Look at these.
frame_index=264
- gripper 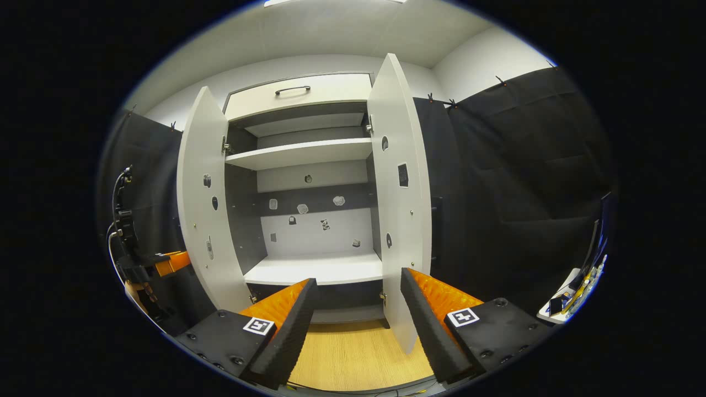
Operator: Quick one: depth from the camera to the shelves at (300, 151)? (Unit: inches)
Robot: 11.9 inches
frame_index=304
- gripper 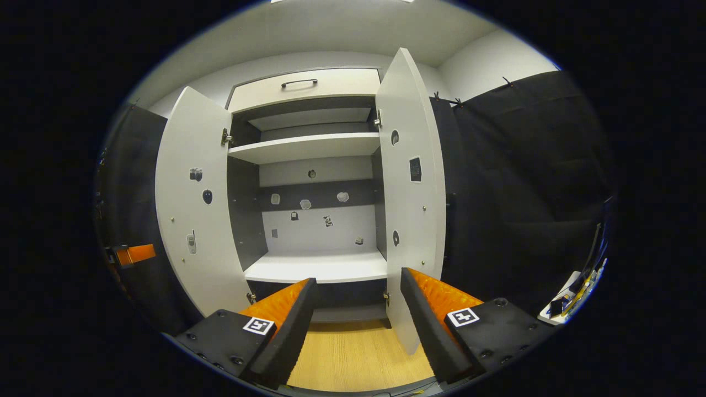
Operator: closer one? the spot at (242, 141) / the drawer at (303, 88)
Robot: the drawer at (303, 88)
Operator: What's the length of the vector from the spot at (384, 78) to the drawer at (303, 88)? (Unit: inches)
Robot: 5.7 inches
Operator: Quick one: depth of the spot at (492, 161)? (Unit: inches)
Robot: 18.5 inches
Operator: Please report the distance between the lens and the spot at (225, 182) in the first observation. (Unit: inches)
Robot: 10.6 inches
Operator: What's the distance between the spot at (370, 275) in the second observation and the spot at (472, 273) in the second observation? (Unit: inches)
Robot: 21.8 inches
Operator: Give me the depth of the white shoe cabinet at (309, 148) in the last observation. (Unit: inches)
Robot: 12.4 inches
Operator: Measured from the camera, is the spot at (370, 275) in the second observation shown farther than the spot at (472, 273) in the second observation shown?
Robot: no
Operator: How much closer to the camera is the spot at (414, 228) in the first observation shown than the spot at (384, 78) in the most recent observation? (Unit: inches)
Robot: 1.7 inches
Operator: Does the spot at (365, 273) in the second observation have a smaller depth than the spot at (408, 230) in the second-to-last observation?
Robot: no
